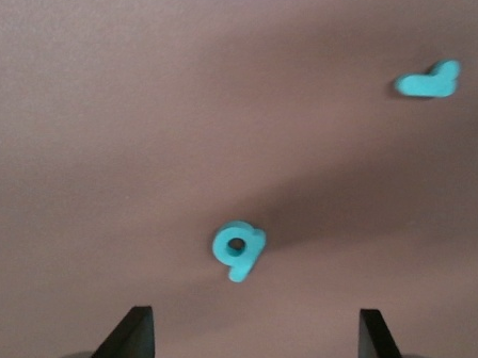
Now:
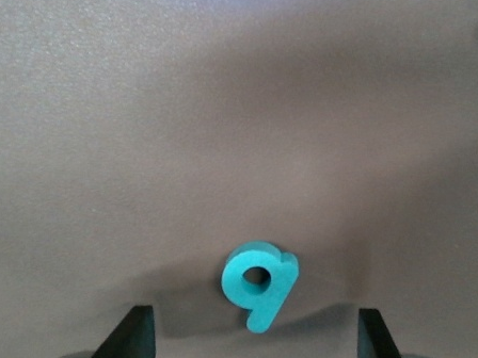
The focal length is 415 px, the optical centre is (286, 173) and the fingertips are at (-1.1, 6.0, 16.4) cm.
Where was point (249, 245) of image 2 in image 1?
[232, 223]
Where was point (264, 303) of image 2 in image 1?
[240, 262]
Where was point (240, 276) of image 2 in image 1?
[225, 244]
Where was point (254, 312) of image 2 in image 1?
[234, 268]
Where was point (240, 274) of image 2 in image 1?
[225, 242]
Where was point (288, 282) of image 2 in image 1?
[258, 249]
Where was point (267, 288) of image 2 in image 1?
[243, 252]
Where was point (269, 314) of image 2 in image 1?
[244, 270]
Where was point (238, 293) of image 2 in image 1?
[223, 255]
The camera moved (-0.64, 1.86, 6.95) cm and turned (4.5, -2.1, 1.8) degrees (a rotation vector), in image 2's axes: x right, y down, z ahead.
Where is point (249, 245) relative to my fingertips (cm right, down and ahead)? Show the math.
In image 1: (232, 223)
Lens distortion: small
With the camera's turn undone = (232, 223) rotated by (-4.5, 2.1, -1.8) degrees = (249, 258)
Parallax in y = 258 - 245 = 13 px
Pixels from centre = 258 - 173 = 85 px
Depth = (focal length * move down - pixels from centre * move ahead) / parallax = (415 * 1.86 - 85 * 6.95) / 13 = (771.9 - 590.75) / 13 = 181.15 / 13 = 13.9 cm
Right of the camera = (x - centre x) * depth / focal length = (249 - 286) * 13.9 / 415 = -1.2 cm
Down from the camera = (y - centre y) * depth / focal length = (245 - 173) * 13.9 / 415 = 2.4 cm
From the fingertips = (right, down, depth) - fingertips = (-1.2, 2.4, 13.9) - (-1.1, 6.0, 16.4) = (-0.1, -3.6, -2.5) cm
Between the fingers? no
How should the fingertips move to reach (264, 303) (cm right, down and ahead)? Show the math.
In image 1: (240, 262)
Lens distortion: small
With the camera's turn undone = (240, 262) rotated by (-4.5, 2.1, -1.8) degrees = (258, 298)
Parallax in x = 258 - 264 = -6 px, too small to triangulate
Estimated depth: about 14.8 cm
Right of the camera = (x - centre x) * depth / focal length = (264 - 286) * 14.8 / 415 = -0.8 cm
Down from the camera = (y - centre y) * depth / focal length = (303 - 173) * 14.8 / 415 = 4.6 cm
From the fingertips = (right, down, depth) - fingertips = (-0.8, 4.6, 14.8) - (-1.1, 6.0, 16.4) = (0.3, -1.4, -1.6) cm
Between the fingers? maybe
